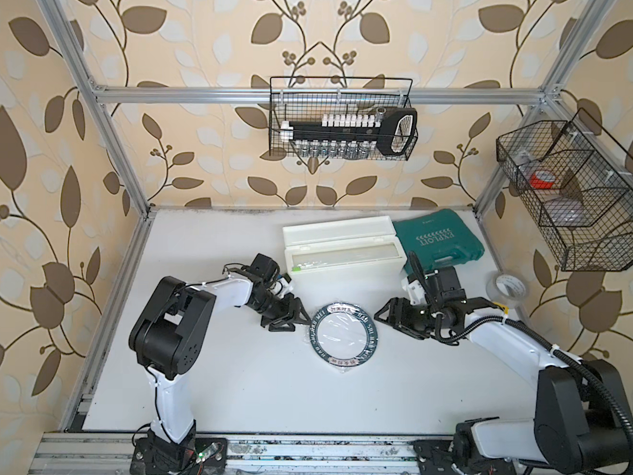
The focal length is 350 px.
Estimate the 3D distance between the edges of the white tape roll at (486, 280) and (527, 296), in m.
0.118
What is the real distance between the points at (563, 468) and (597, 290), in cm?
53.5
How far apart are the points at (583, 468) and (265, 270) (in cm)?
60.5
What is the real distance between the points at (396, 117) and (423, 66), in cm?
18.7
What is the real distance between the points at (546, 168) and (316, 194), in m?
0.654
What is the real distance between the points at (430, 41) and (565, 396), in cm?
79.0
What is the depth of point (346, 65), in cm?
89.1
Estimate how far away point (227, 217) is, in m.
1.215
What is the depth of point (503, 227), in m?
1.182
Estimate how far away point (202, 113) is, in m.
0.999
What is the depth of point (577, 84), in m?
0.885
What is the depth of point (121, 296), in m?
1.039
